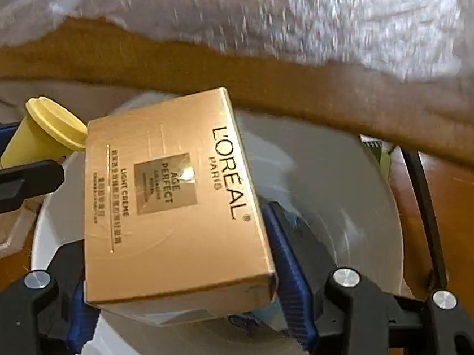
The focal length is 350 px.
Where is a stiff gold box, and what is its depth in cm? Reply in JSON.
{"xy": [175, 245], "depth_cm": 7.8}
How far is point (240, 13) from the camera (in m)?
0.17
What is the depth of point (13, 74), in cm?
23.2
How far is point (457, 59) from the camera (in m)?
0.12
